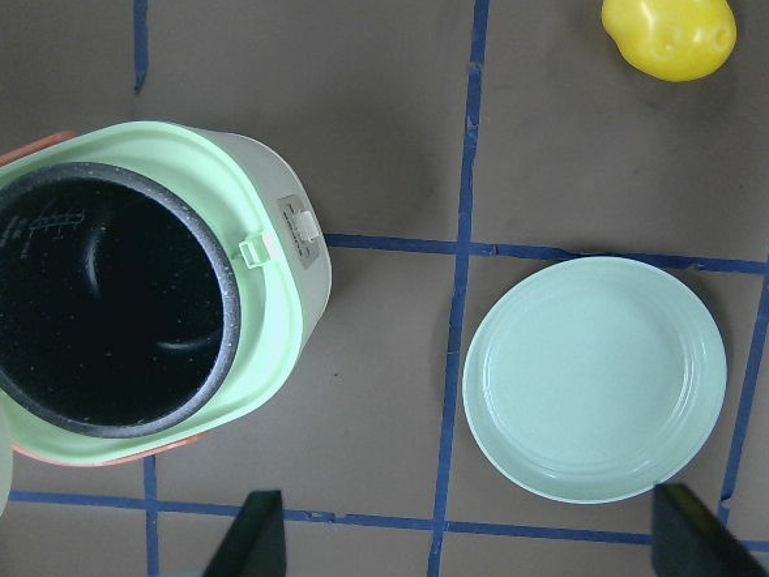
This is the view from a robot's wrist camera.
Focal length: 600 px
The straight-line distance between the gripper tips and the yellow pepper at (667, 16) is 14 inches.
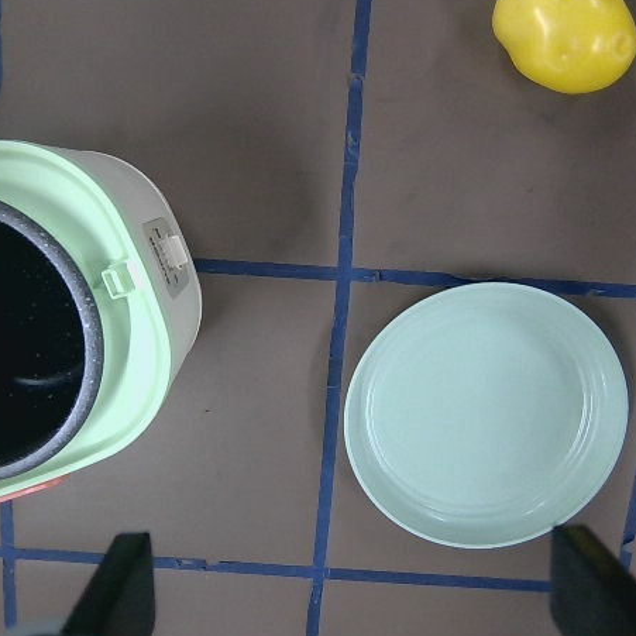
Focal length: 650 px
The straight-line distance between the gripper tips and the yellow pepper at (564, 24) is 14 inches.
